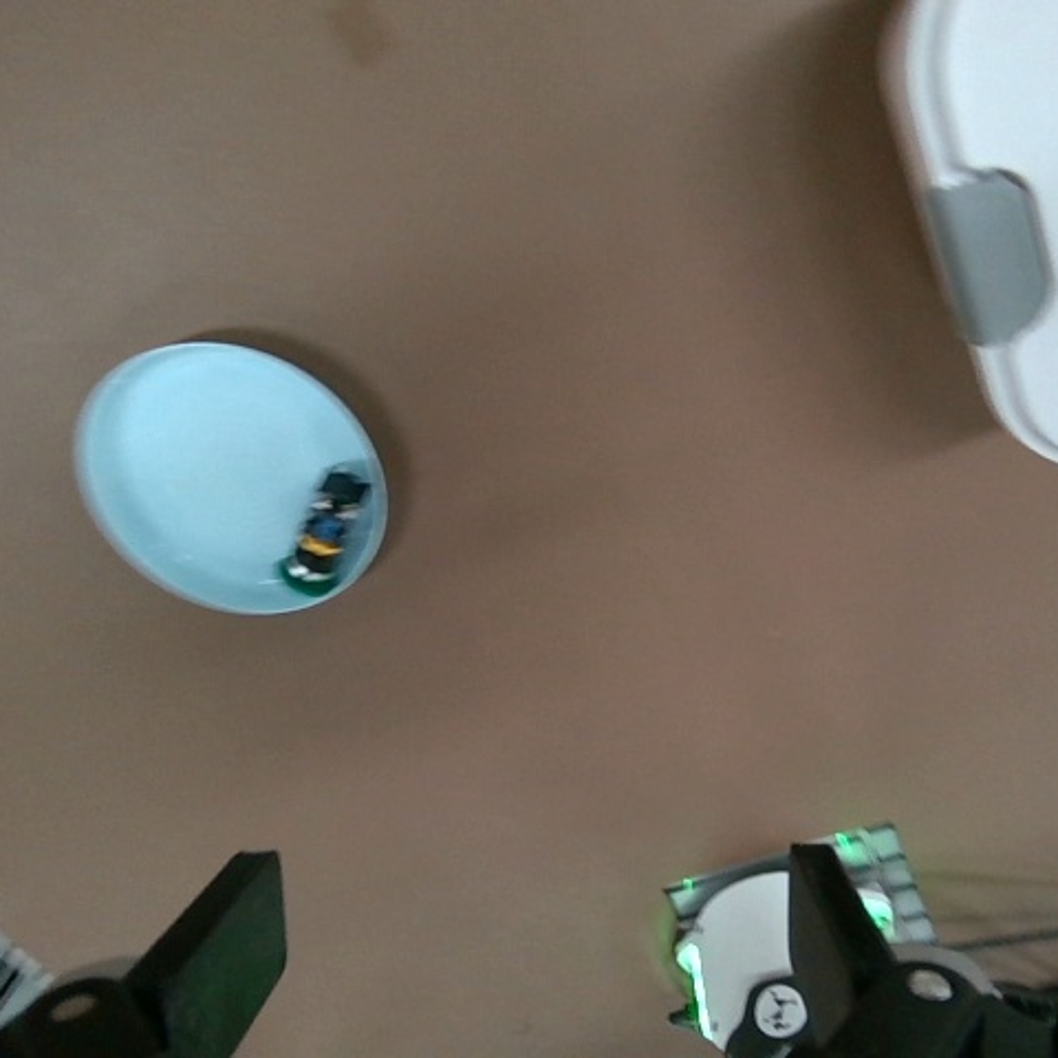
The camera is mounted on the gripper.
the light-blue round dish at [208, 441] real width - 0.190 meters.
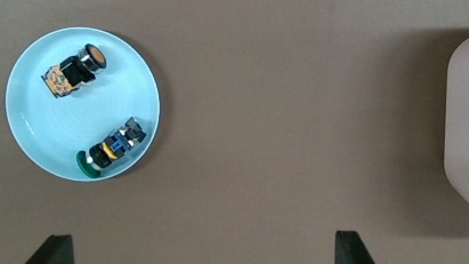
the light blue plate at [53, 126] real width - 0.184 meters.
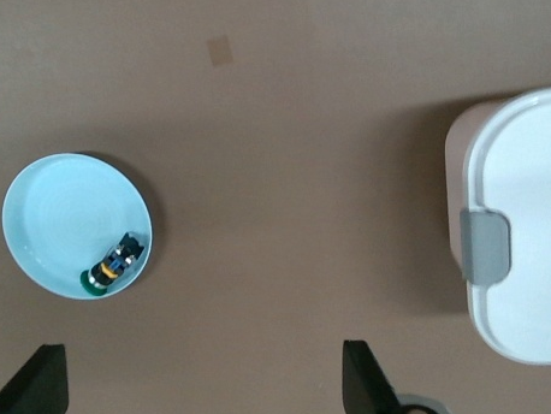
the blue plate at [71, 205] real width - 0.184 meters.
